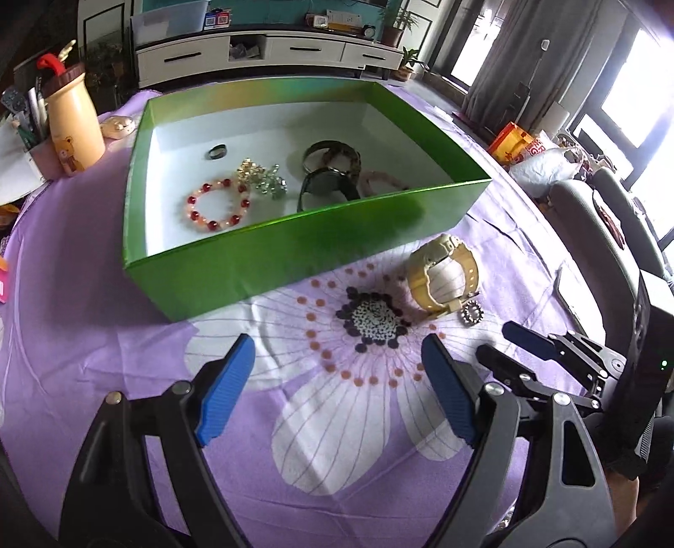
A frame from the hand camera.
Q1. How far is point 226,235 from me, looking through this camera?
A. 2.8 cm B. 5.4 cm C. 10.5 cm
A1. C

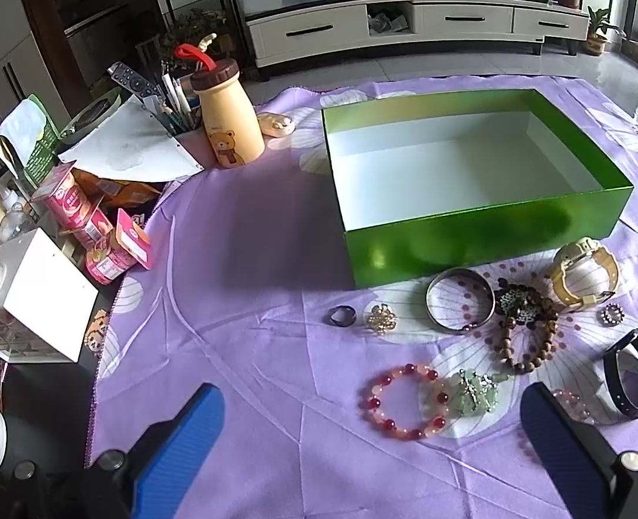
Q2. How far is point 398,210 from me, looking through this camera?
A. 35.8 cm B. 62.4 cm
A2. A

